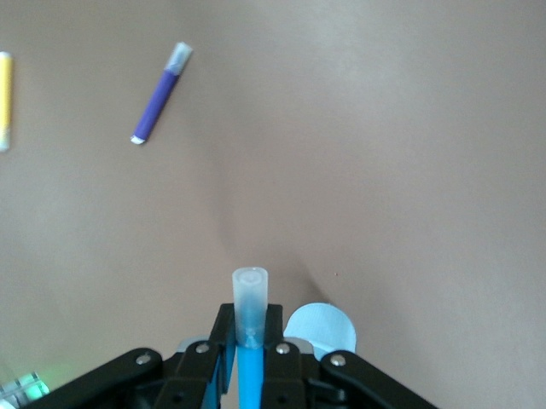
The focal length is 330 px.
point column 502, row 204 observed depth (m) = 0.323
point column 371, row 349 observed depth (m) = 0.372
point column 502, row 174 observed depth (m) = 0.320
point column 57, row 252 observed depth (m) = 0.467
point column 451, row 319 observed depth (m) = 0.347
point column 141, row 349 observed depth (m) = 0.115
